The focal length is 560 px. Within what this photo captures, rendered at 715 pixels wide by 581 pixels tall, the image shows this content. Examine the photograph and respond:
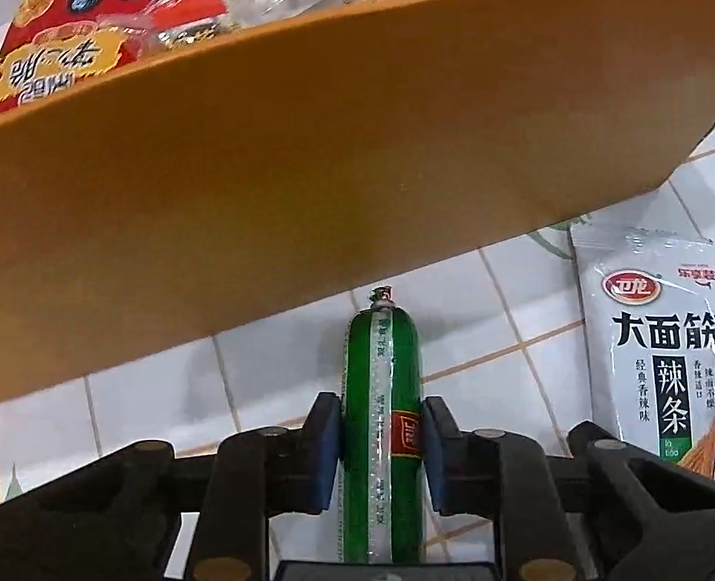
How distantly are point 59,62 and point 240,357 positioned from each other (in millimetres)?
141

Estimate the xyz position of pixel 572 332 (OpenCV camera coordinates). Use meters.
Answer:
(0.073, 0.014, 0.179)

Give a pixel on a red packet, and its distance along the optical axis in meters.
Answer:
(73, 37), 0.192 meters

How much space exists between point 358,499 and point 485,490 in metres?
0.040

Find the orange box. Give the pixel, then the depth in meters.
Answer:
[310, 171], 0.112 meters

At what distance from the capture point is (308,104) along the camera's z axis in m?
0.093

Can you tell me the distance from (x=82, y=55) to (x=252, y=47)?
0.158 metres

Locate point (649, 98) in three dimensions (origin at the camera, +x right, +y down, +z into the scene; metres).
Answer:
(0.080, -0.053, 0.130)

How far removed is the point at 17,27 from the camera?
197 mm

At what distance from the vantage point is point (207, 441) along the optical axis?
0.538 ft

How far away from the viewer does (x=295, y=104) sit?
0.301 ft

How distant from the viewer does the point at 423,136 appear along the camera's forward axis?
11.5 cm

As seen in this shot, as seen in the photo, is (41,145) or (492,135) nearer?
(41,145)

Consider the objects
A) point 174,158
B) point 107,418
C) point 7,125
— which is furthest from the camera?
point 107,418

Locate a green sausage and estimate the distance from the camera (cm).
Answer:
(382, 438), 13.5 cm

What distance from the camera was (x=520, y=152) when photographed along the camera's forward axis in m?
0.136

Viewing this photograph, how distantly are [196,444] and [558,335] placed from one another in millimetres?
124

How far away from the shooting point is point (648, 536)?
0.062 m

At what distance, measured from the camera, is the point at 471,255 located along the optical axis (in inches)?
7.47

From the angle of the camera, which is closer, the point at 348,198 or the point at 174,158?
the point at 174,158
